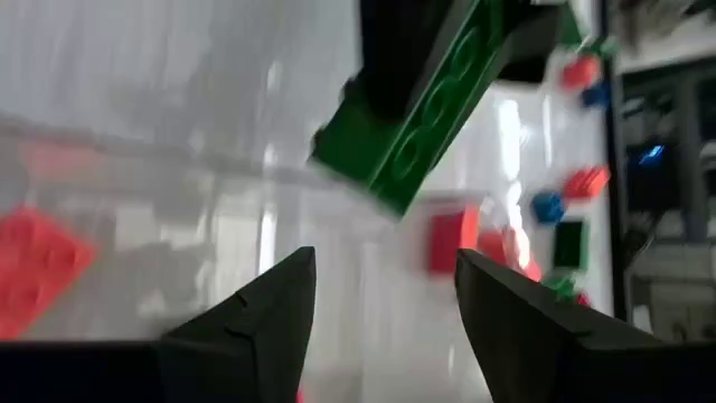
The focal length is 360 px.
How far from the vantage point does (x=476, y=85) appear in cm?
11.9

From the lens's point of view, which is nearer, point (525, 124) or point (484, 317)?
point (484, 317)

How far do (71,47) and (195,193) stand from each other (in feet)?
0.282

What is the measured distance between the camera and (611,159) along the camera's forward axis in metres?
0.574

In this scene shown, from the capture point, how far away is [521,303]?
0.077 m

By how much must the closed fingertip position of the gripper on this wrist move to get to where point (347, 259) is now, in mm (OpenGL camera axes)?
(-18, -22, -146)

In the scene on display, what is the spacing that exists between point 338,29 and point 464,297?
0.223m

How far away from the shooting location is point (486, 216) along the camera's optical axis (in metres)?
0.359

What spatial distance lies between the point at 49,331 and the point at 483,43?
0.209 m

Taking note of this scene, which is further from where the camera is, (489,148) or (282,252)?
(489,148)

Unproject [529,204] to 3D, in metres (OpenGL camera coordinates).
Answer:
(0.195, -0.003, -0.413)

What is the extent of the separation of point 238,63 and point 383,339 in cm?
21.3

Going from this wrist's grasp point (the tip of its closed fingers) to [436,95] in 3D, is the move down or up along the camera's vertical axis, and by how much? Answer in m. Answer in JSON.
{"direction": "up", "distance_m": 0.051}

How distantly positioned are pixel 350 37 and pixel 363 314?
203mm

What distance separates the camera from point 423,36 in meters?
0.091

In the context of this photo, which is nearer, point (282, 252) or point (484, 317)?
point (484, 317)

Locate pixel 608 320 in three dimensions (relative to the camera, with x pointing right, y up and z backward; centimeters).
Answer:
(4.4, -2.1, -6.4)

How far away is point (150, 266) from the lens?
18.2cm

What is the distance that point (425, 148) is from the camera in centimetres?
11.4

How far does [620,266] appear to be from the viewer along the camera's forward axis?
549 mm

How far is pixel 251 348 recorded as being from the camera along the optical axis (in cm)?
5.6

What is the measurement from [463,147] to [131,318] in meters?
0.290

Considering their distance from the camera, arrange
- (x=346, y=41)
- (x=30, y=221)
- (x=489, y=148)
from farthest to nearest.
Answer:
(x=489, y=148) > (x=346, y=41) > (x=30, y=221)

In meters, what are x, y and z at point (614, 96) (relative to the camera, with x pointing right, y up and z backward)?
(0.420, 0.171, -0.589)

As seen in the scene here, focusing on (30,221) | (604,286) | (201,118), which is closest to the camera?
(30,221)

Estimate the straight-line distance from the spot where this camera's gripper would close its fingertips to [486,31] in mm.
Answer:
79

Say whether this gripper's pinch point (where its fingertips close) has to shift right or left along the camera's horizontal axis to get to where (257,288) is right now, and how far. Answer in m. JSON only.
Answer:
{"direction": "left", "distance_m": 0.031}
